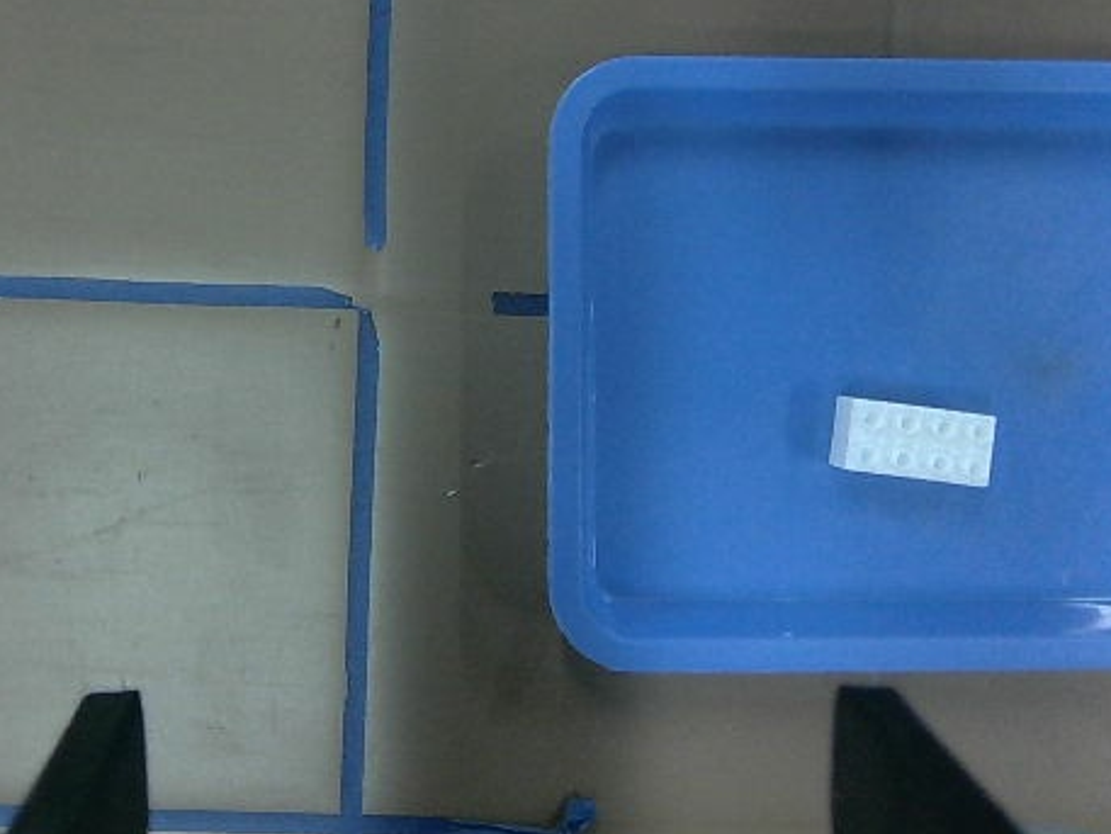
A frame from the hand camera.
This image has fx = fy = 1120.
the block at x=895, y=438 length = 7 centimeters
